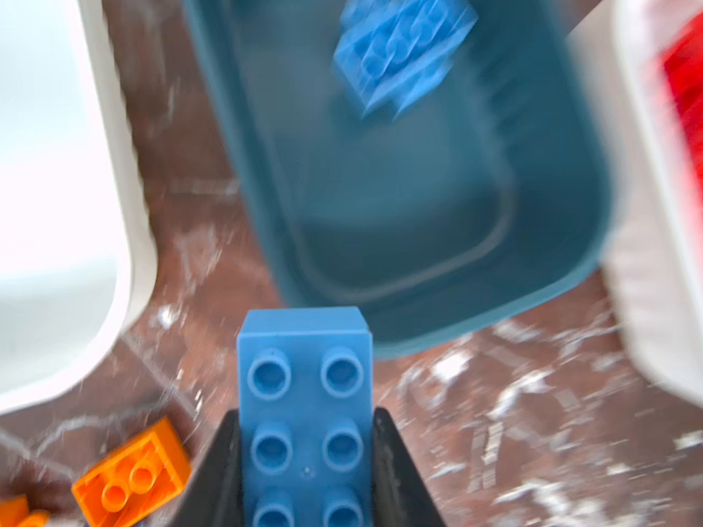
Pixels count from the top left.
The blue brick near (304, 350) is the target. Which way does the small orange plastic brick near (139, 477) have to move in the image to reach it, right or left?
right
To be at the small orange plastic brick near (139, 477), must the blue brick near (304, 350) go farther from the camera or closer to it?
farther
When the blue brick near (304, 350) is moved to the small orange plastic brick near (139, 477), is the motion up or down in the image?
down
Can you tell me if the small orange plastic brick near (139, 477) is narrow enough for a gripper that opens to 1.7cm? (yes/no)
no
